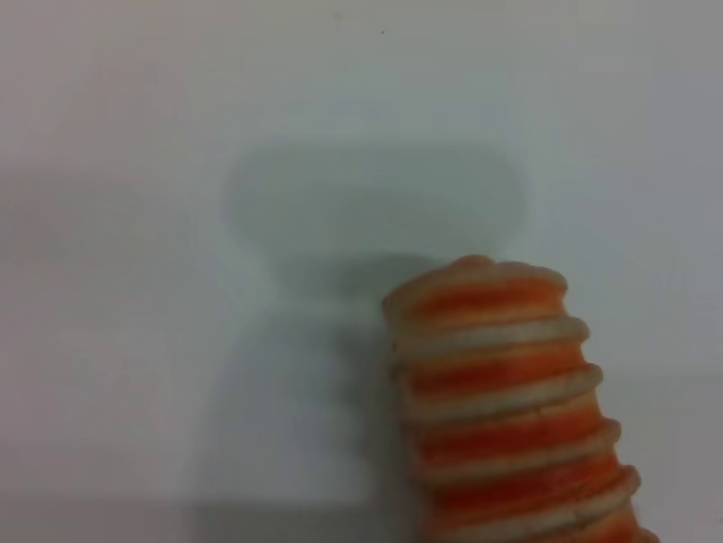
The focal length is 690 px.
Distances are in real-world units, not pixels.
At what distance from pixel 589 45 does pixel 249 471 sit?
8.19 inches

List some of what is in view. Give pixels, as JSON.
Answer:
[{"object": "striped long bread", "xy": [508, 397]}]

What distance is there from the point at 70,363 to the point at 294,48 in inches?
5.64

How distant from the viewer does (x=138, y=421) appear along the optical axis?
23.5 cm

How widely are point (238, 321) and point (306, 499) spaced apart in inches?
2.56

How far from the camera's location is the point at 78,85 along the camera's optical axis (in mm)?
261

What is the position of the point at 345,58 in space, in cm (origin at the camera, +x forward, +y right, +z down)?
(26.9, -0.3, -8.4)

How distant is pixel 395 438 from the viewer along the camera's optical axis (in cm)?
23.7

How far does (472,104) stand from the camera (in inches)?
10.53

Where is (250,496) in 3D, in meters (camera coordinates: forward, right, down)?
(0.232, -0.035, 0.074)

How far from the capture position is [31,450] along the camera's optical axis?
0.755 ft

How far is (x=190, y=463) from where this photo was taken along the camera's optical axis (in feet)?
0.76

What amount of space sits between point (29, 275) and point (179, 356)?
0.06 m

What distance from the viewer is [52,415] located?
0.23 m

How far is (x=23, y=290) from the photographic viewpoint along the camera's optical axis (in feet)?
0.79
